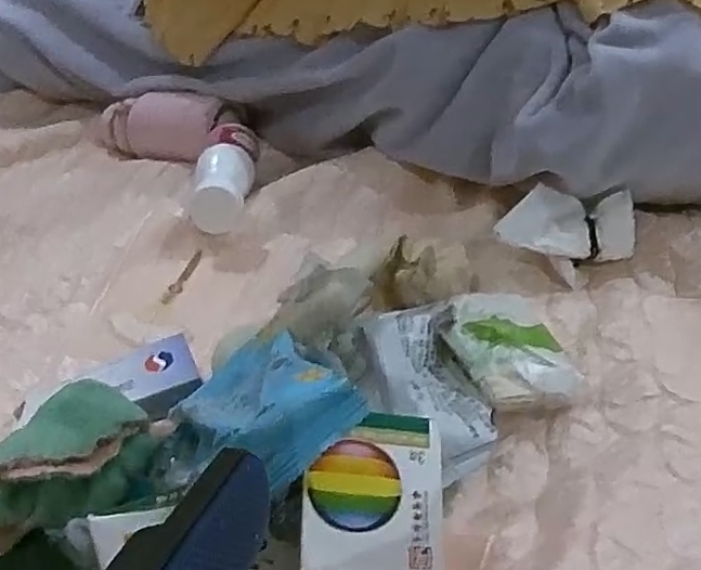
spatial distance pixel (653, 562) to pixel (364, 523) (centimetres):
11.9
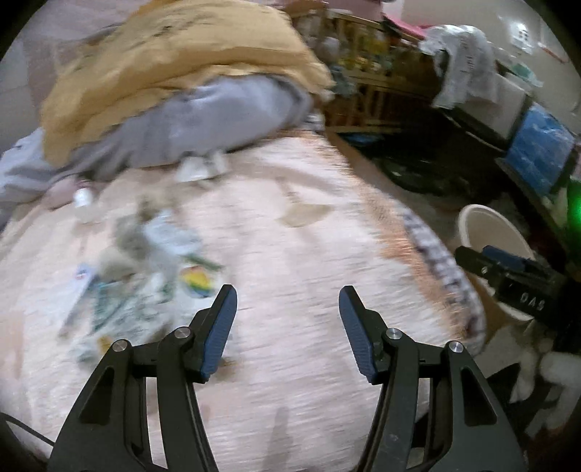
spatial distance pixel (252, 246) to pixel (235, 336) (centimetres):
11.3
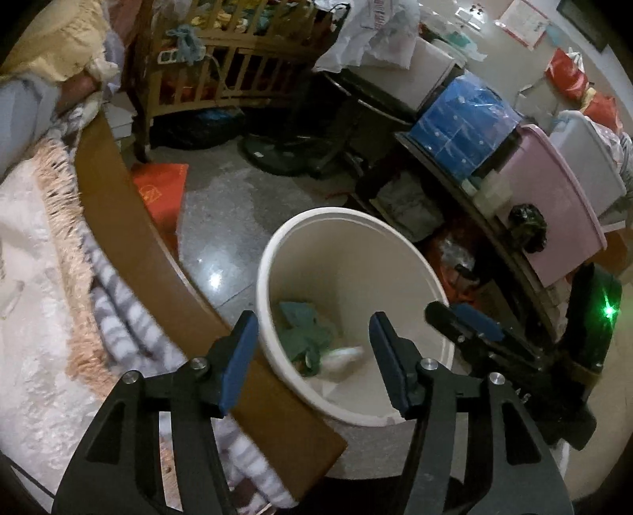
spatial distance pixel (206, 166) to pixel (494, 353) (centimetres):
105.8
